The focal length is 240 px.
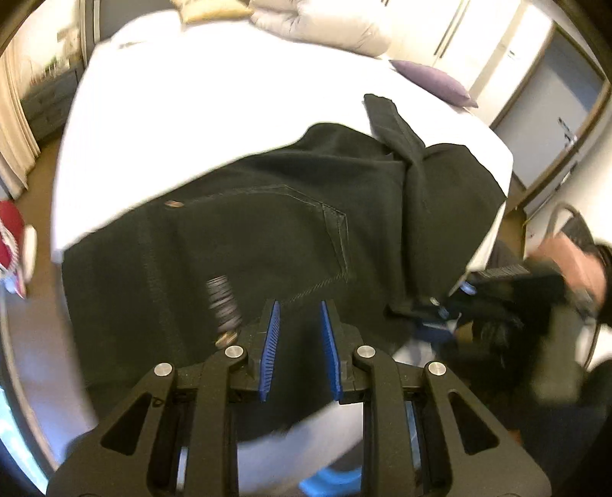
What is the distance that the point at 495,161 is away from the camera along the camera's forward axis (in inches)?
25.39

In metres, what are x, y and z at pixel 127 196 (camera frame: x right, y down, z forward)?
(-0.229, -0.067, 0.243)

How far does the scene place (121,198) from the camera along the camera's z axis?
0.238m

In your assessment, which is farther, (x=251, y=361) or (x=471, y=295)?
(x=471, y=295)

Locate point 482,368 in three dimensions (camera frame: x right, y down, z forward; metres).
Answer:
(0.163, 0.109, 0.145)

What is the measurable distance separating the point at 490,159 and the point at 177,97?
99.9cm

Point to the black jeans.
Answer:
(267, 237)

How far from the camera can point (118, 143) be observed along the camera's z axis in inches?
11.24

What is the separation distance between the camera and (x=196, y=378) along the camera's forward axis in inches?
2.66

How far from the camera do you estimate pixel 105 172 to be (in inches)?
9.90

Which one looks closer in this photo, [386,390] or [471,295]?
[386,390]

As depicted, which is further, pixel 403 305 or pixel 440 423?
pixel 403 305

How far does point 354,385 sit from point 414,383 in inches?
0.87

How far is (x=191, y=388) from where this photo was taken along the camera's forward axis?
2.46 inches

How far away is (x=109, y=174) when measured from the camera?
0.252 meters

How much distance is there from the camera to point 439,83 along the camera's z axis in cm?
74.7

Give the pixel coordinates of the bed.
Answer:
(191, 114)

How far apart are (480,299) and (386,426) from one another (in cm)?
15.2

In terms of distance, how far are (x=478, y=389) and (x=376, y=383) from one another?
192 millimetres
